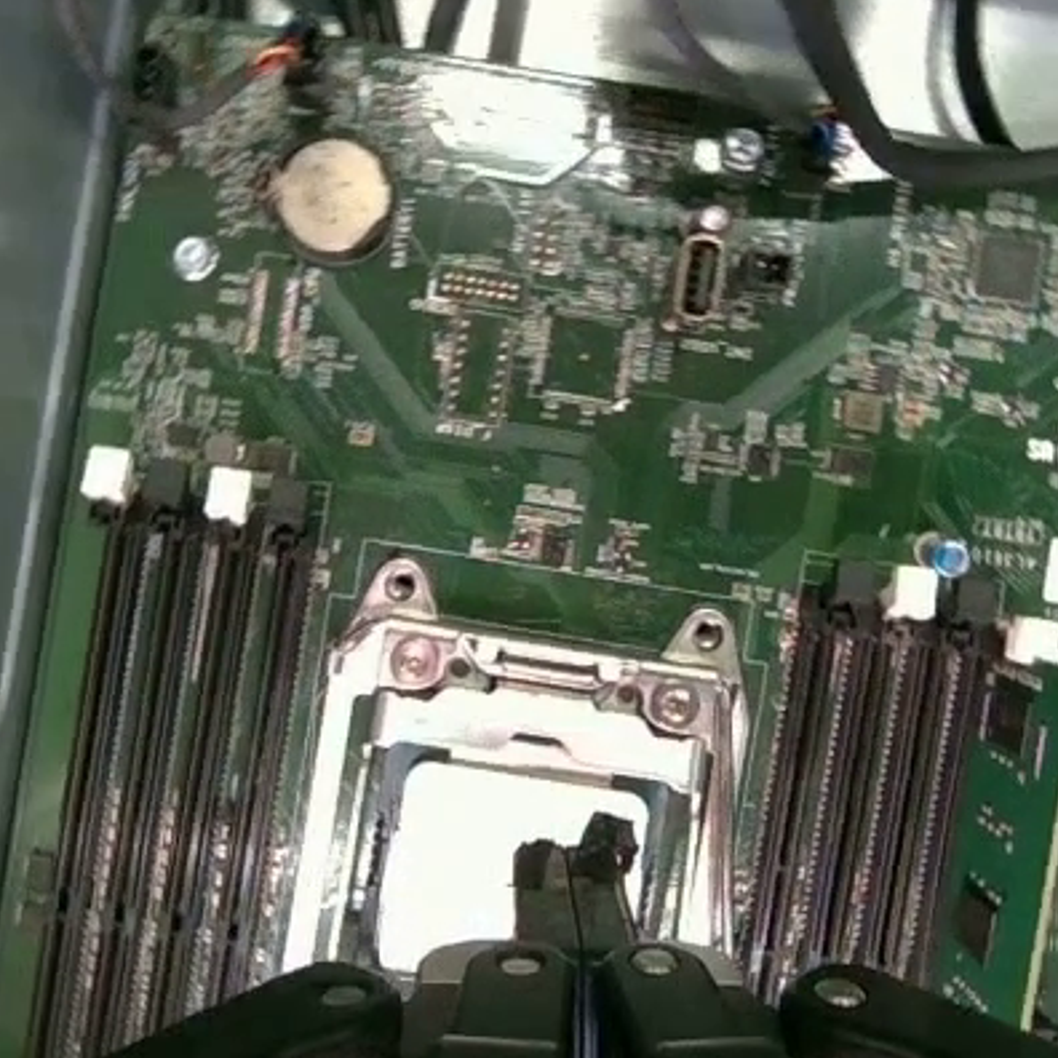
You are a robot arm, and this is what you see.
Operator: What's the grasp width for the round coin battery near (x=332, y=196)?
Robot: 20 millimetres
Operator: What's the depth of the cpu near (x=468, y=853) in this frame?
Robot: 184 millimetres
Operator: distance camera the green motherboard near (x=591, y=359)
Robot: 193 millimetres
